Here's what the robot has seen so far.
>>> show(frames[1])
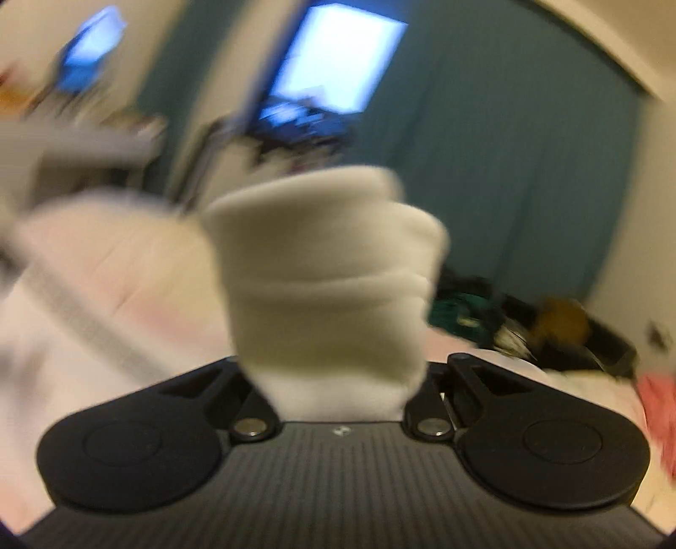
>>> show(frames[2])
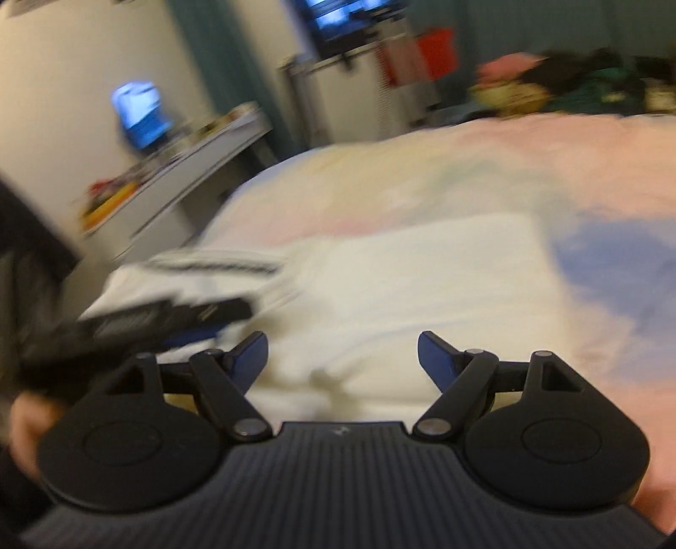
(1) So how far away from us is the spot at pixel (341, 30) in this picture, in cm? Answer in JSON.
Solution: {"answer_cm": 149}
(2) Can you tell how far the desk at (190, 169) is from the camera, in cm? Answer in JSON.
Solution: {"answer_cm": 135}
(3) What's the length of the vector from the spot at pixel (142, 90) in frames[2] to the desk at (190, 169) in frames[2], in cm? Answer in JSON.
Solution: {"answer_cm": 75}
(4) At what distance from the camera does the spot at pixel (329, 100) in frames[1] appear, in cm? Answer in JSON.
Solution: {"answer_cm": 171}
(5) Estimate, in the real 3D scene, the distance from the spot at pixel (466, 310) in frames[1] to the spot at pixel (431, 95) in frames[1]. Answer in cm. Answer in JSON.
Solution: {"answer_cm": 113}
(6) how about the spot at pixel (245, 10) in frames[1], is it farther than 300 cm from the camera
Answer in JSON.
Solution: {"answer": false}
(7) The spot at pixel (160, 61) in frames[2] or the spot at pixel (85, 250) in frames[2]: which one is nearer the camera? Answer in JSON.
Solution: {"answer": "spot at pixel (85, 250) in frames[2]"}
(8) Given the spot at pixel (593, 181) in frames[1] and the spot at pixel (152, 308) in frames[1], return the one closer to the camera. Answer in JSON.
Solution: {"answer": "spot at pixel (152, 308) in frames[1]"}
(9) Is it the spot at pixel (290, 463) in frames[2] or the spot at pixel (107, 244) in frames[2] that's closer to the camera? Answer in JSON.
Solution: {"answer": "spot at pixel (290, 463) in frames[2]"}
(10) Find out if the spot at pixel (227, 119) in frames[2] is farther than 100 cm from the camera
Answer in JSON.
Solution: {"answer": true}
